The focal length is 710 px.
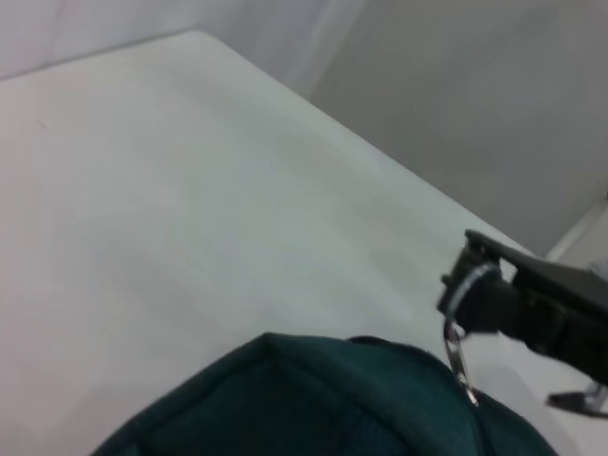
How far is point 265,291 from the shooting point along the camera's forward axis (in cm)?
49.3

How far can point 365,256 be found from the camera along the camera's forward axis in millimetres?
599

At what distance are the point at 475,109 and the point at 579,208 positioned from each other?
0.32 m

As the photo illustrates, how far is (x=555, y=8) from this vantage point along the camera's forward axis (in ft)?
4.39

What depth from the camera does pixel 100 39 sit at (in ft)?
1.97

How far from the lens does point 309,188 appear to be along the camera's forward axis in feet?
2.09

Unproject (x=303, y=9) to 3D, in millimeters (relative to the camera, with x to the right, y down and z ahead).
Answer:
(-1, -324, 1065)

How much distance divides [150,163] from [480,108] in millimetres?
1050

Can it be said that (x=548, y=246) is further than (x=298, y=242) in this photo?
Yes

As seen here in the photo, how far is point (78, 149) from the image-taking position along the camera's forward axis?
0.51 meters

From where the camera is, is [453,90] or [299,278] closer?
[299,278]

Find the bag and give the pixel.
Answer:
(328,440)

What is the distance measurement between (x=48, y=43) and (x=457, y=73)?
1040 mm

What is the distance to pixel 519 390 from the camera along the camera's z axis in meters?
0.56

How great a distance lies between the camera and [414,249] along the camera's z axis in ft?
2.13

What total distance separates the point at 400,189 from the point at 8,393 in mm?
473

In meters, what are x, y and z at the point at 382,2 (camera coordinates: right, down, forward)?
(0.152, -0.440, 1.404)

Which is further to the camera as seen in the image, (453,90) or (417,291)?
(453,90)
